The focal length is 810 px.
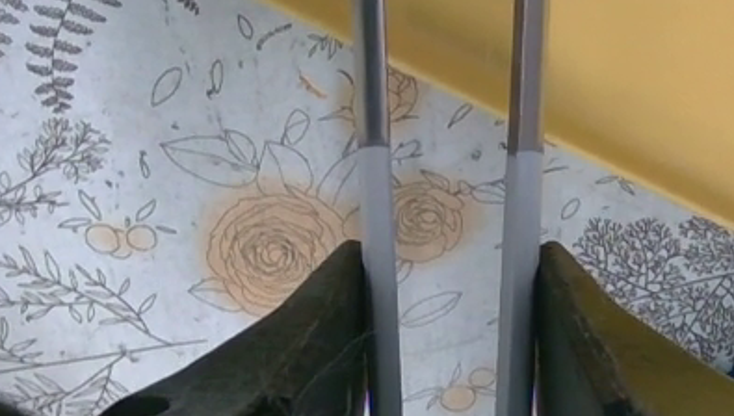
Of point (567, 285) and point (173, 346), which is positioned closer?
point (567, 285)

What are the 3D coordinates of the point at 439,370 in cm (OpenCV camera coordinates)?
(2.4, 5.1, 25.8)

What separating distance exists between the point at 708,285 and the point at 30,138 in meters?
0.201

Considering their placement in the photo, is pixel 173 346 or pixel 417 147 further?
pixel 173 346

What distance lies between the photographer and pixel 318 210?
230 mm

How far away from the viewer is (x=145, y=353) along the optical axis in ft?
0.826

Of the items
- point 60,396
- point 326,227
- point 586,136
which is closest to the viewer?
point 586,136

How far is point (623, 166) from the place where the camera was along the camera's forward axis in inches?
8.31

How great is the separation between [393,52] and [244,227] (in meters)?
0.069

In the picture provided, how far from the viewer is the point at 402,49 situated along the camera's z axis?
0.652 feet

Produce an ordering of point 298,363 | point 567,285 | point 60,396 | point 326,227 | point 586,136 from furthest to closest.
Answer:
point 60,396 → point 326,227 → point 586,136 → point 567,285 → point 298,363

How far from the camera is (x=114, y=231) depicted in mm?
232

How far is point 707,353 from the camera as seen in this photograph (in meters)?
0.258

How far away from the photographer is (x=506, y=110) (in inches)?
8.04

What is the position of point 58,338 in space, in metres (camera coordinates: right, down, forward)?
(-0.089, 0.038, 0.248)

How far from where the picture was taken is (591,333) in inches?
3.79

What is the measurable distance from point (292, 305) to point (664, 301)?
17.2cm

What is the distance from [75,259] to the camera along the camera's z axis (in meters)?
0.236

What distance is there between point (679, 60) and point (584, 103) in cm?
2.8

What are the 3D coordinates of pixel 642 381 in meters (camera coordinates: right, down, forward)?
(0.028, 0.018, 0.081)

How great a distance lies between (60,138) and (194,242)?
4.5 cm

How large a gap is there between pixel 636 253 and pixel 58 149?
16.6 centimetres
